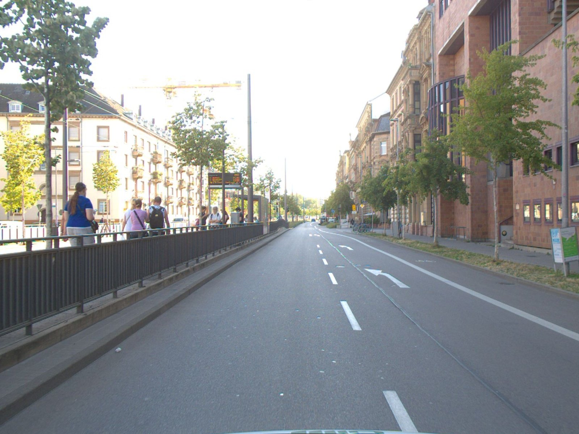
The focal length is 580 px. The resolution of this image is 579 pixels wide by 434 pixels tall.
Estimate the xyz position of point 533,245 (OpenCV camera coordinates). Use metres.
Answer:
(10.43, 1.14, 24.71)

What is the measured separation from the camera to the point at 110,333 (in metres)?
7.21

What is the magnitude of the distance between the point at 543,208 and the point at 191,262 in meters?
15.1

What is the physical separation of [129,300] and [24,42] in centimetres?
397

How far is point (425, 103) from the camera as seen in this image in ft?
153

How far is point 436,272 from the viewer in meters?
17.6

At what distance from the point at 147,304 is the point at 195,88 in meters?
12.1

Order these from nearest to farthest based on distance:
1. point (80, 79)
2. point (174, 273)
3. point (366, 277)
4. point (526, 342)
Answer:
point (526, 342) → point (80, 79) → point (174, 273) → point (366, 277)

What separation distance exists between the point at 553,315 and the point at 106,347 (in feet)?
24.2

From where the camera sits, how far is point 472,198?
3444 cm

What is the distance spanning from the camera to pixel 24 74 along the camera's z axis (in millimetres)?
8515

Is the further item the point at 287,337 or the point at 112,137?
the point at 112,137

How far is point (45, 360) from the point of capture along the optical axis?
19.3 feet

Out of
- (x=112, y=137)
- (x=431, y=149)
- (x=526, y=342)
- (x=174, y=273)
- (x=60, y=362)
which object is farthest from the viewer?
(x=112, y=137)

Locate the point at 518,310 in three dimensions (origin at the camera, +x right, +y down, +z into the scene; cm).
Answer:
(410, 159, 1034)

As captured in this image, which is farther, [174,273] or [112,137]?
[112,137]

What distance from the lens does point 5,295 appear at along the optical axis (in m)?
5.67

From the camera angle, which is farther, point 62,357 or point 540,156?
point 540,156

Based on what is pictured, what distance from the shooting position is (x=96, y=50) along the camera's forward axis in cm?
854

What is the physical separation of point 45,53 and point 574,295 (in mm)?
10942

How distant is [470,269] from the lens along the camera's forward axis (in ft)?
62.0

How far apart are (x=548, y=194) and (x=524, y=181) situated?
267 centimetres

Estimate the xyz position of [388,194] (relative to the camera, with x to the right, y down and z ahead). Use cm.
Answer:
(844, -187, 4932)
